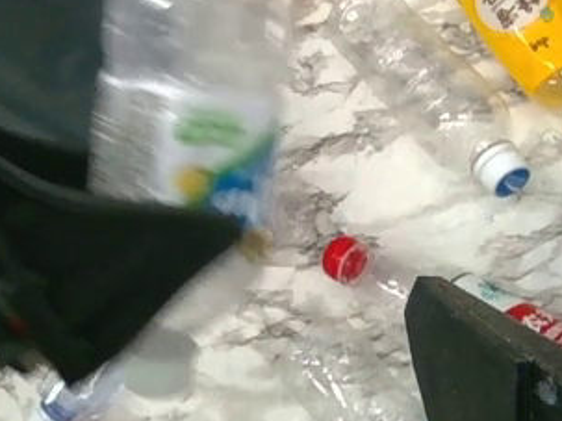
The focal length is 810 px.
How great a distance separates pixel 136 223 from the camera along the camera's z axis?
26.9cm

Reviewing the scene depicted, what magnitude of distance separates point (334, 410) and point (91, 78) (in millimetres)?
355

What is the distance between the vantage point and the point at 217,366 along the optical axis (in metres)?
0.643

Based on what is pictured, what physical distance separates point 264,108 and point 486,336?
19.1cm

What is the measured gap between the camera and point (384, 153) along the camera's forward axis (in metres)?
0.632

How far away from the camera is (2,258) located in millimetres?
244

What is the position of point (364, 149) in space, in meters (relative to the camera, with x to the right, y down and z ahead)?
(0.064, -0.049, 0.645)

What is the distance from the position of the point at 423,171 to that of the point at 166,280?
14.21 inches

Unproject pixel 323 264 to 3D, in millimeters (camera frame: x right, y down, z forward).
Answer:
(28, 38, 575)

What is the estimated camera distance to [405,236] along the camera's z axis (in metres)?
0.596

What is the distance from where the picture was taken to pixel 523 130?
57.7 centimetres

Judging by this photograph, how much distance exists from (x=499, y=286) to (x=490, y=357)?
0.451 m

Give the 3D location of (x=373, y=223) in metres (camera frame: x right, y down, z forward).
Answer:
(0.068, 0.009, 0.614)

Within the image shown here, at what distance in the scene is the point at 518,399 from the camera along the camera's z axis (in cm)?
10.1

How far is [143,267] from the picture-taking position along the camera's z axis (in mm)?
275

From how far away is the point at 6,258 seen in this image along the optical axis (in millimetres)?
244
